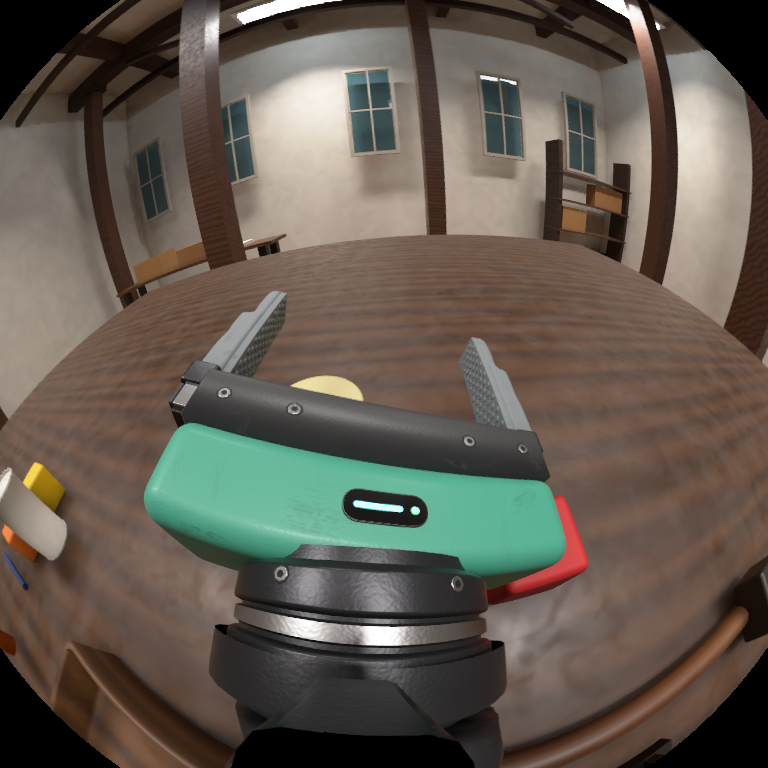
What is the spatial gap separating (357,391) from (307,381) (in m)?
0.035

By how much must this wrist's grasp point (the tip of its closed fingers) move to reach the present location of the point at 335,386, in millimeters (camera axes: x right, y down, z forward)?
(-25, 35, 3)

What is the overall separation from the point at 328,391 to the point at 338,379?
0.039 ft

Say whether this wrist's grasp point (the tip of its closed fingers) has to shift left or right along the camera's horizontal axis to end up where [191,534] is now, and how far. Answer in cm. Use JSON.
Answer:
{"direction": "left", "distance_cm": 3.7}

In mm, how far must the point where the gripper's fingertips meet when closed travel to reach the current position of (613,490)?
231

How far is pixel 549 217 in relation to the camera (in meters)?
3.718

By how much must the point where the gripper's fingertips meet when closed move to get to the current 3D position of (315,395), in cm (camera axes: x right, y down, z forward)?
(-1.6, 3.6, -8.4)

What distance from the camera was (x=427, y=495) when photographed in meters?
0.062

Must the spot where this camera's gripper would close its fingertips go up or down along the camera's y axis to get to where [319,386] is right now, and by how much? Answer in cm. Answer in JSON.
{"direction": "down", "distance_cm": 3.5}

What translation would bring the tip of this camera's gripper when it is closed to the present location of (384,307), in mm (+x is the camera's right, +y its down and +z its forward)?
(4, -101, 319)

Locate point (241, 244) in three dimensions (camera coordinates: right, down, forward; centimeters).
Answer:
(-127.8, -125.1, 207.8)

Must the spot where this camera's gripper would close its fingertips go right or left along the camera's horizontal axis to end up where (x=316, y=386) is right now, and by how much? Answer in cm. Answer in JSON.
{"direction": "left", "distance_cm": 3.7}

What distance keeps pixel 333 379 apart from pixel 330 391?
0.012m

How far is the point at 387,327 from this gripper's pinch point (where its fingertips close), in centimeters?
26.1

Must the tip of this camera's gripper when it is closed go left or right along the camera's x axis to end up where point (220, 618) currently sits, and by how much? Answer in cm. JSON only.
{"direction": "left", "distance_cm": 10.8}

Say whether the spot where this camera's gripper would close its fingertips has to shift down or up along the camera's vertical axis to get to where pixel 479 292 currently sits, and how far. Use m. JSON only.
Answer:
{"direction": "up", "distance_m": 0.149}

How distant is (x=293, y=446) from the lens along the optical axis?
65 millimetres

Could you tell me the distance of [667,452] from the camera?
0.178 m

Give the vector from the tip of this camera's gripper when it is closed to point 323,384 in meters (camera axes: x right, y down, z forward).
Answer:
(-0.033, 0.033, 0.005)

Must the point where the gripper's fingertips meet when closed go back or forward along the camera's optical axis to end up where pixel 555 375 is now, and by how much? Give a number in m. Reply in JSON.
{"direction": "forward", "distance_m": 0.132}
